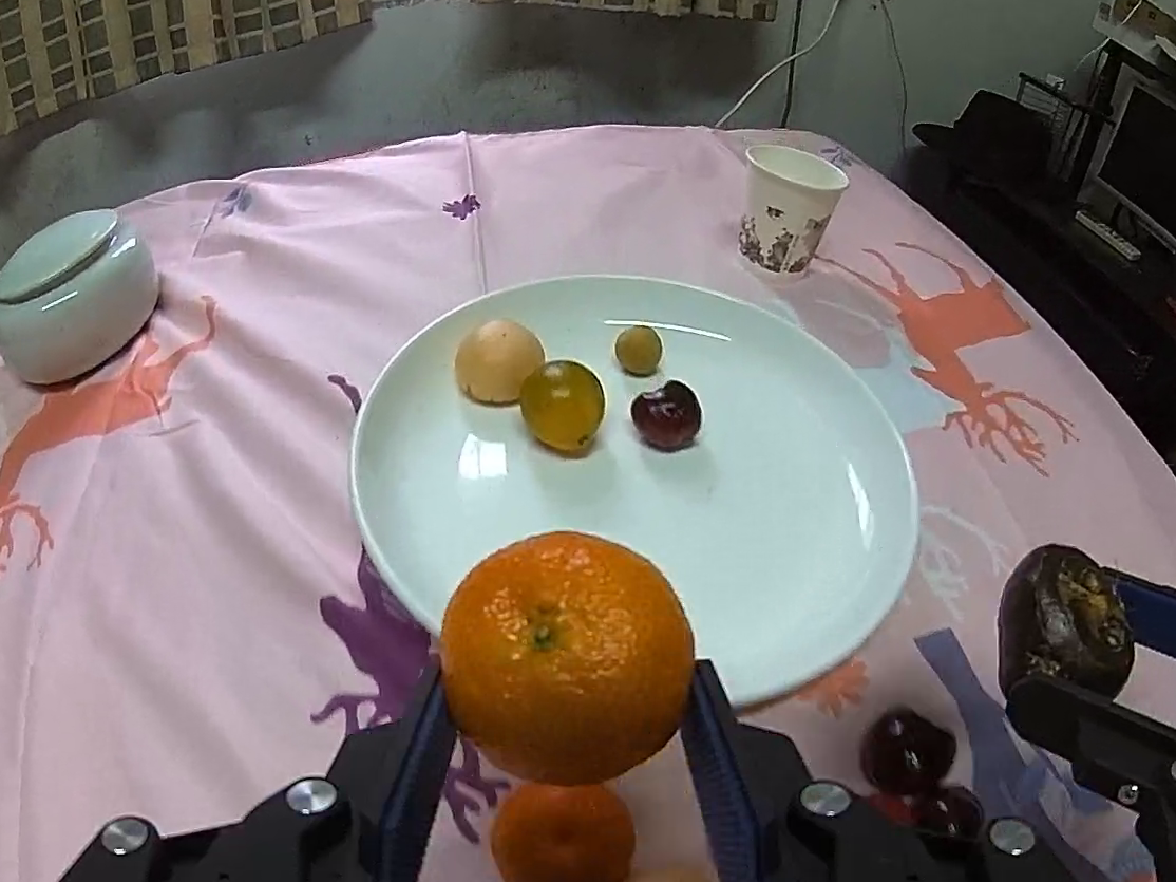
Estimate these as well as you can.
Input: To give the lidded pale ceramic jar more sideways clearance from the paper cup, which way should the lidded pale ceramic jar be slid in the image, right or left?
Output: left
Input: If the lidded pale ceramic jar were exchanged with the dark cherry @ (665, 414), would the lidded pale ceramic jar have to travel rightward in the camera's view?
Output: yes
Input: If the white plate @ (777, 566) were slid sideways to the nearer side edge of the photo, which edge would it reach, left or right?
Output: right
Input: Rotating the picture 90 degrees counterclockwise, which would sit farther left, the dark cherry @ (665, 414) or the paper cup?
Output: the paper cup
Input: To keep a napkin apart from the paper cup, which side of the photo, left or right, should it be placed on?
Output: left
